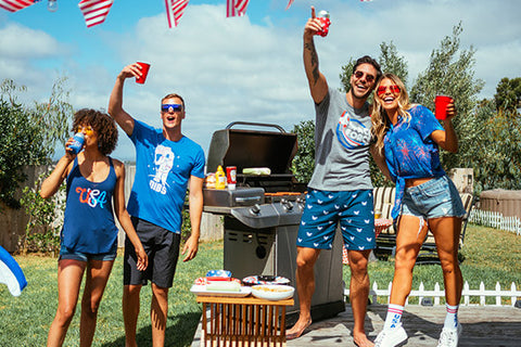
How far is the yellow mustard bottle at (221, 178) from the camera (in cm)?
384.4
